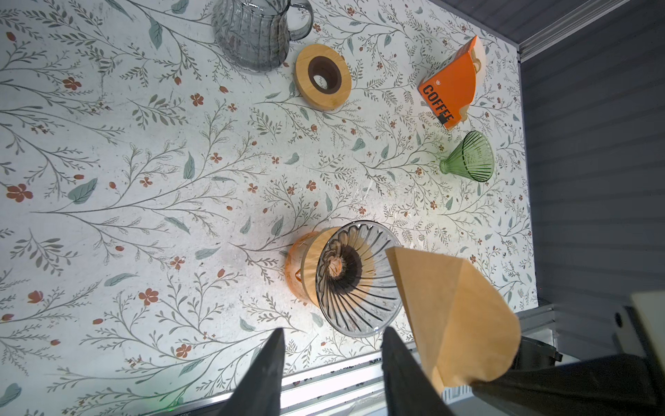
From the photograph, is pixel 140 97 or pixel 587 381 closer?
pixel 587 381

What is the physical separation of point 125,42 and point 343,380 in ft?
1.805

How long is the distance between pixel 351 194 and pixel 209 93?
262 millimetres

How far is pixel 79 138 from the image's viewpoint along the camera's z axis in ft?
0.895

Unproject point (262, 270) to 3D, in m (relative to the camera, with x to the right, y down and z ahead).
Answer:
(-0.104, 0.087, 0.347)

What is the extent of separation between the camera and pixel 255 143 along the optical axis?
0.358 m

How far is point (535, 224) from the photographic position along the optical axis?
0.713 m

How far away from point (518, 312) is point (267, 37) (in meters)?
0.784

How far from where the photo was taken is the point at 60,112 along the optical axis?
268 mm

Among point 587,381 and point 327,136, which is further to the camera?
point 327,136

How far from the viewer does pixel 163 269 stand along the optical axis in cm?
29.7

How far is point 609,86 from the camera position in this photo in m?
0.580

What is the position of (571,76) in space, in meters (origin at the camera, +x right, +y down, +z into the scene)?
(0.664, -0.343, 0.648)

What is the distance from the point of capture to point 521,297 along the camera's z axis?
1.993ft

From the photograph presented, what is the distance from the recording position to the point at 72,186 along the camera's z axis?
0.267 m

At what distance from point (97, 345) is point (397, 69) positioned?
0.625m

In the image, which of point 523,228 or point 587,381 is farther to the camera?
point 523,228
